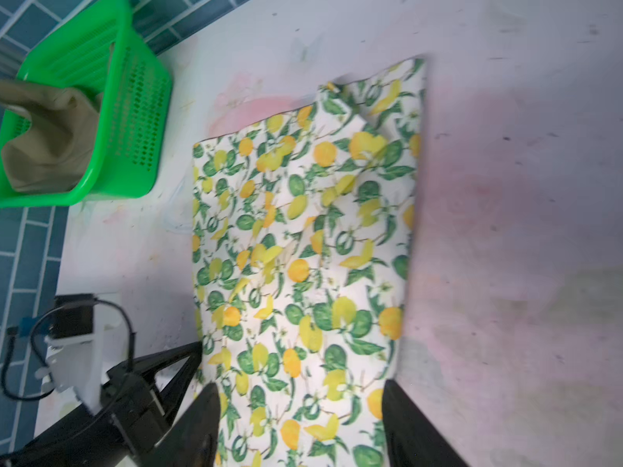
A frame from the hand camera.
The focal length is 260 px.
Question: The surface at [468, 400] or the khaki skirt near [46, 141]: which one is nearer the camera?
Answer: surface at [468, 400]

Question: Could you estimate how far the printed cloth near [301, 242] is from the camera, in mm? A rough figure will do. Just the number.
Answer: 271

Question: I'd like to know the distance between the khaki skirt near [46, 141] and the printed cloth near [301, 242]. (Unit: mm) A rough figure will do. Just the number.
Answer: 534

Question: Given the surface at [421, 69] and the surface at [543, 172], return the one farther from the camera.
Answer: surface at [421, 69]

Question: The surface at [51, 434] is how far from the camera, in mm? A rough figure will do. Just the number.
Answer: 174

